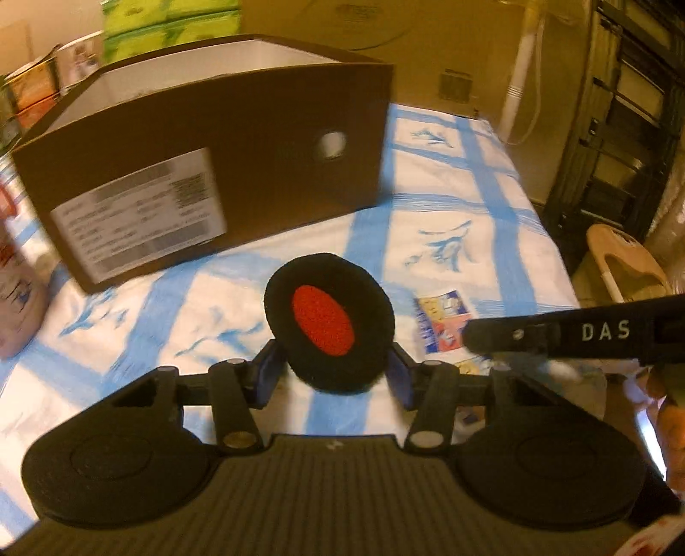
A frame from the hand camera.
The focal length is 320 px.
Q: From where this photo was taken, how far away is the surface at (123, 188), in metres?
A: 0.148m.
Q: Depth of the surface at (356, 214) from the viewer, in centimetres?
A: 25.0cm.
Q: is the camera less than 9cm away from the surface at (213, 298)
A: No.
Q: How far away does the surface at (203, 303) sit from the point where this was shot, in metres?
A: 0.183m.
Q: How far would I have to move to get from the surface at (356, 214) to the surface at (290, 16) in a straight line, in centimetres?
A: 38.6cm.
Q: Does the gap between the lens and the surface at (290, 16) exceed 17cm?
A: Yes.
